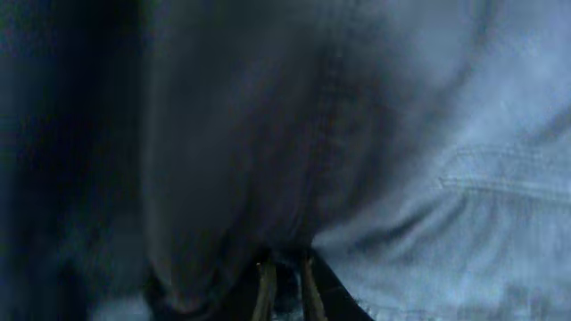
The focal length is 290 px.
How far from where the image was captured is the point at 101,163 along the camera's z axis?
0.096m

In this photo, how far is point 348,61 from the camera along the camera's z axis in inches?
4.04

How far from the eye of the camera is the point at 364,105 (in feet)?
0.355

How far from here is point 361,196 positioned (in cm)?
11.4

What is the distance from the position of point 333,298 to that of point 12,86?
10.8 centimetres

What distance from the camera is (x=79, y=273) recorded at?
10.2cm

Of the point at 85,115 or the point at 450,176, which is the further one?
the point at 450,176

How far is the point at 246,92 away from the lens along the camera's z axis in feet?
0.325

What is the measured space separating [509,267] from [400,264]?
56 mm

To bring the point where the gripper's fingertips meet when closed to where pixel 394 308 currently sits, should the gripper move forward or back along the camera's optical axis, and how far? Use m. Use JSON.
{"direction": "forward", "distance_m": 0.033}

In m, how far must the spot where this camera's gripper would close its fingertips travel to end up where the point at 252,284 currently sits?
0.028

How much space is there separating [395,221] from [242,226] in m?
0.062

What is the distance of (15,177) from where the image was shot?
92 millimetres

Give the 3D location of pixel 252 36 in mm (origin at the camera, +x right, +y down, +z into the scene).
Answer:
(-11, -41, 95)

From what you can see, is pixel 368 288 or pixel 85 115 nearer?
pixel 85 115

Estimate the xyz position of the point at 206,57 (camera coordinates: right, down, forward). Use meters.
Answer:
(-0.026, -0.034, 0.094)

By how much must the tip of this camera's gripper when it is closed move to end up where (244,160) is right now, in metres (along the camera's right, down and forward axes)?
(-0.015, -0.034, 0.009)

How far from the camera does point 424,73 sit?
0.107 m

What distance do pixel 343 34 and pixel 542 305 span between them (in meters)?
0.159

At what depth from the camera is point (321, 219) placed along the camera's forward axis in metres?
0.113

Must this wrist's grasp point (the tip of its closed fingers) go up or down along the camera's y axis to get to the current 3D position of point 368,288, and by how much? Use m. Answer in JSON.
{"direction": "down", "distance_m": 0.021}

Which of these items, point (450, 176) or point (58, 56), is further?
point (450, 176)

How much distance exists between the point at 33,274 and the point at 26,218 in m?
0.020

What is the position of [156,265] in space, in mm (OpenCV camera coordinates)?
(-47, 38, 104)

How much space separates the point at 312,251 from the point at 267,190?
3.1 centimetres
